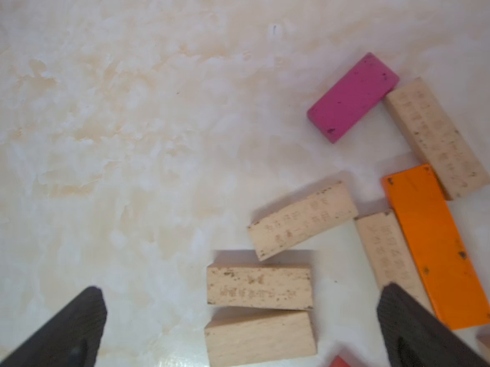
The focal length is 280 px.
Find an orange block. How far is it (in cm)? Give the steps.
Position in the image: (461, 305)
Opposite edges: (414, 260), (461, 240)
Size in pixels = √((461 − 414)² + (260 − 240)²) = 51 px
Real size ≈ 3.0 cm
Distance from the camera = focal length × real size ÷ size in pixels = 280 × 3.0 ÷ 51 = 16.5 cm
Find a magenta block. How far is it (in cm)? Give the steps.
Position in the image: (369, 81)
Opposite edges: (319, 129), (386, 65)
Size in pixels = √((386 − 319)² + (129 − 65)²) = 93 px
Real size ≈ 6.2 cm
Distance from the camera = focal length × real size ÷ size in pixels = 280 × 6.2 ÷ 93 = 18.7 cm
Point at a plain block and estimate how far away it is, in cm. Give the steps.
Position in the image: (258, 286)
Opposite edges: (207, 286), (311, 287)
Size in pixels = √((311 − 207)² + (287 − 286)²) = 104 px
Real size ≈ 7.4 cm
Distance from the camera = focal length × real size ÷ size in pixels = 280 × 7.4 ÷ 104 = 19.9 cm
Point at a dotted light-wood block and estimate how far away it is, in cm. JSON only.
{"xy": [439, 145], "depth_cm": 18.3}
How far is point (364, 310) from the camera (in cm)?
18.9
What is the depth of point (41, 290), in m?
0.261
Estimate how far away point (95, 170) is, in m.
0.268
